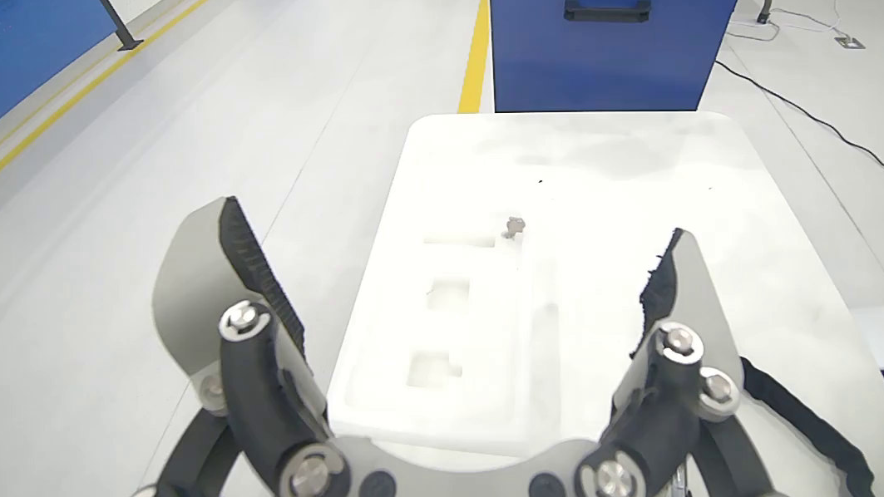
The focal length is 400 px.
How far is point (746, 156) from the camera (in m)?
0.635
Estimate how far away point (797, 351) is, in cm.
42.0
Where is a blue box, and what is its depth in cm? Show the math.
Pixel: (586, 30)
Edges: (492, 10), (734, 8)
Size in the image = √((734 − 492)² + (10 − 8)²) = 242 px
Physical size ≈ 40.2 cm
Depth = focal length × physical size / size in the image = 400 × 40.2 / 242 = 66.4 cm
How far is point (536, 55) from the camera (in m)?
0.754
